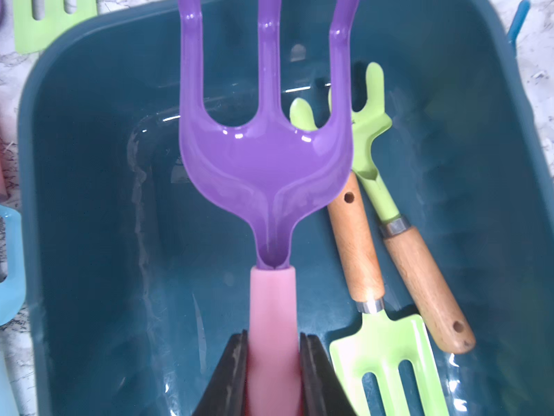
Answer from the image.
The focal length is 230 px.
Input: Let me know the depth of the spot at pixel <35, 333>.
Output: Maybe 10.4cm.
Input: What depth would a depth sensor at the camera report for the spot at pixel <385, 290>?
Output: 17.2cm or so.
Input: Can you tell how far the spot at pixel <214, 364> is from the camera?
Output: About 16.6cm.
